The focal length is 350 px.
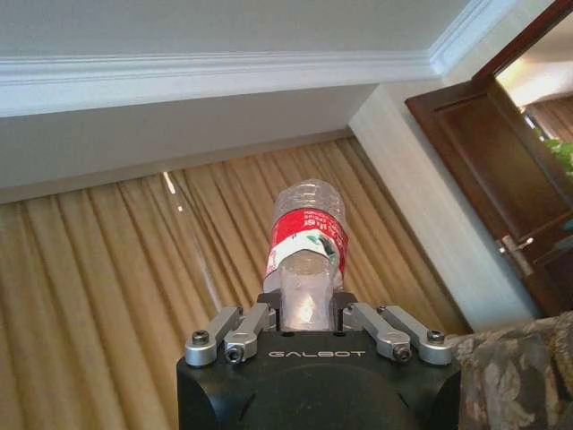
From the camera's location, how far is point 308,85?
6.837 ft

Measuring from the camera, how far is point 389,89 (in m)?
2.410

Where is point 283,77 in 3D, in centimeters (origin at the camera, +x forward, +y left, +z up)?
(202.8, 2.8, 82.2)

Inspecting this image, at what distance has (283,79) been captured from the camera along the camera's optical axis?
2.021 metres

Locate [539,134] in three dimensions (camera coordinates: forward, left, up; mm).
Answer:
(2343, -1685, 572)

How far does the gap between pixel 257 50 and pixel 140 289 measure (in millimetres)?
1500

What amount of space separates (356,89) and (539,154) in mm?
1260

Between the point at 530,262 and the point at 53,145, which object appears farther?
the point at 530,262

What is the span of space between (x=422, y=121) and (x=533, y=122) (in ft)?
3.043

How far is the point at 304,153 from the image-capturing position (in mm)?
3003

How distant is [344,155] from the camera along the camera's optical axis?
319.3 centimetres

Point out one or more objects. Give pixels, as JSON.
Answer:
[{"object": "bottle", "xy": [305, 243]}]

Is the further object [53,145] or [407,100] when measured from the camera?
[407,100]

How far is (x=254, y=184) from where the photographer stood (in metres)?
2.666

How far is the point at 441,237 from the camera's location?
2.323 m

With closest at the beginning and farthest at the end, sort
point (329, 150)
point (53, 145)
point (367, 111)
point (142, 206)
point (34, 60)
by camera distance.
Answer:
point (34, 60)
point (53, 145)
point (142, 206)
point (367, 111)
point (329, 150)

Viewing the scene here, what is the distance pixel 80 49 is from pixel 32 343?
4.560 ft

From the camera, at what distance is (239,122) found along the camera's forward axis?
2.132 m
